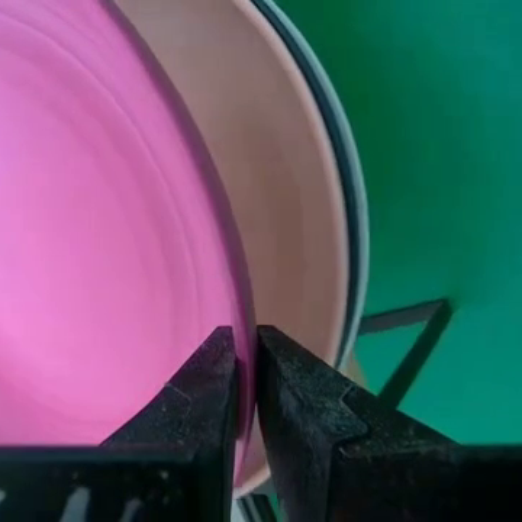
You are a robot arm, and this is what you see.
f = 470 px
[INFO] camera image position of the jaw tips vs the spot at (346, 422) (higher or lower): higher
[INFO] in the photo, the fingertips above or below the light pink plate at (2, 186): below
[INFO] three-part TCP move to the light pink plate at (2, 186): 0.083 m left, 0.026 m up and 0.065 m forward
